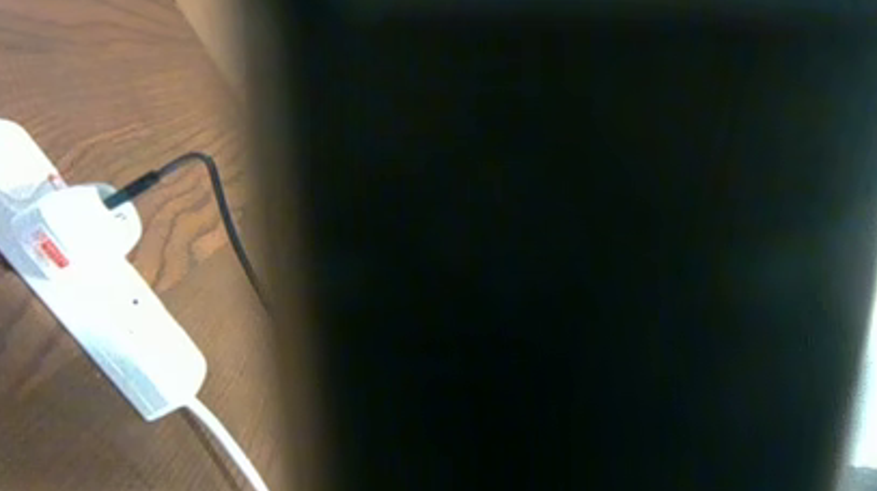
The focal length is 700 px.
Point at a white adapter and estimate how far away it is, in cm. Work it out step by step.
Position in the image: (59, 235)
Edges: (37, 292), (133, 209)
Size in the image = sqrt((133 - 37)^2 + (292 - 209)^2) = 127 px
Physical size ≈ 7.3 cm
Depth = focal length * physical size / size in the image = 700 * 7.3 / 127 = 40.2 cm
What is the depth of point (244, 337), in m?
0.61
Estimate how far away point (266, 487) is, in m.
0.53
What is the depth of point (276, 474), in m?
0.56
